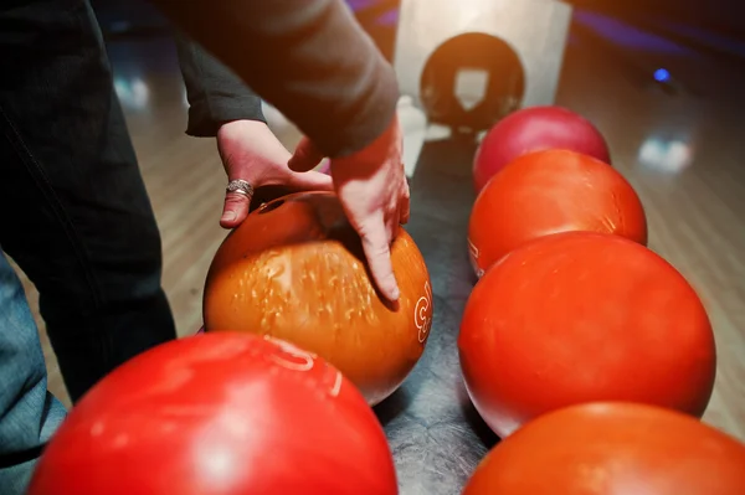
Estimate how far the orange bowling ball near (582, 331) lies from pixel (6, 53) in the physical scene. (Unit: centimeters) approximately 58.8 centimeters
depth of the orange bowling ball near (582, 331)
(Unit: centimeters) approximately 81.7 centimeters
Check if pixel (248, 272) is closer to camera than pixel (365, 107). no
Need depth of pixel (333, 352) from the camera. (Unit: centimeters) approximately 83.9 centimeters
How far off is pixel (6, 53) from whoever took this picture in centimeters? approximately 90.6 centimeters
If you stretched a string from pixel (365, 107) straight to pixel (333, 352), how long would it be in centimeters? approximately 23.1 centimeters
